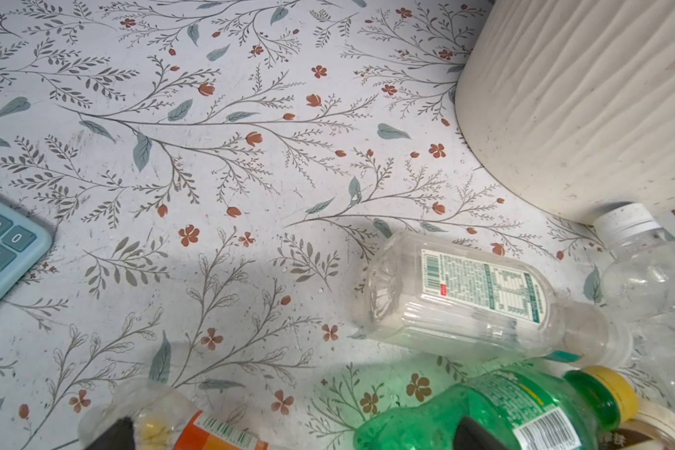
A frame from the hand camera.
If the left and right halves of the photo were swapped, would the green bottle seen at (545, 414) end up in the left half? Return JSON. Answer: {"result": "yes"}
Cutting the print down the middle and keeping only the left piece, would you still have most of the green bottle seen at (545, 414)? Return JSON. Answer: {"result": "no"}
